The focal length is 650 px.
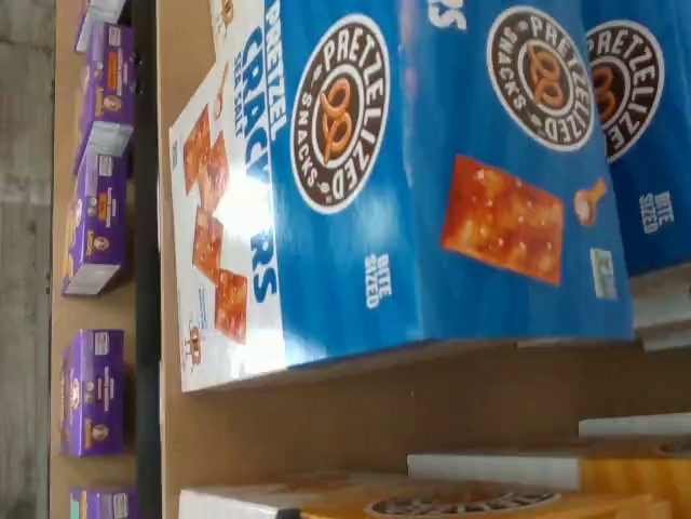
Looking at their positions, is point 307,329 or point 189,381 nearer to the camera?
point 307,329

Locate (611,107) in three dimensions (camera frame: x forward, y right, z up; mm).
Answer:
(249, 97, 62)

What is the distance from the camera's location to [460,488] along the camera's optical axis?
0.204m

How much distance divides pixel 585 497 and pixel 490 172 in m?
0.085

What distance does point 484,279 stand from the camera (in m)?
0.153

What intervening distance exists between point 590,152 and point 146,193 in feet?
0.903

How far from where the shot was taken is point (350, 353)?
176mm

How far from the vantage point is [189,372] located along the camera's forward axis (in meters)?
0.315

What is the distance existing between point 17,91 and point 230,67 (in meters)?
0.909

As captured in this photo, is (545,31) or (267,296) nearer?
(545,31)

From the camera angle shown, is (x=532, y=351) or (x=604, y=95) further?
(x=532, y=351)

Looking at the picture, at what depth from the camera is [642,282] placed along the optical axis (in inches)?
10.36

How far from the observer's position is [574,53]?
18.8 cm

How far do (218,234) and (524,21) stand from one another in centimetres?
15.0

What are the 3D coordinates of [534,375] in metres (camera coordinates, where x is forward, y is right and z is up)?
(0.442, 0.122, -0.071)

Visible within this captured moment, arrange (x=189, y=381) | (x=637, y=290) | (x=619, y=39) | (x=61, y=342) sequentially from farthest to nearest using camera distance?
1. (x=61, y=342)
2. (x=189, y=381)
3. (x=637, y=290)
4. (x=619, y=39)

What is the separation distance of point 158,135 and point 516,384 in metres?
0.272

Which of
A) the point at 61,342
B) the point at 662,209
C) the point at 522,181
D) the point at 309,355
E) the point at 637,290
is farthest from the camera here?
the point at 61,342

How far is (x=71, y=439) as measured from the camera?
75.1 centimetres

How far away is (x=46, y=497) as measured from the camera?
2.987ft

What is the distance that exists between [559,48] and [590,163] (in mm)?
34

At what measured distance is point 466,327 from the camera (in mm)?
149

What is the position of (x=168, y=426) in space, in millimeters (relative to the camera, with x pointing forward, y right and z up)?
(320, -91, -76)
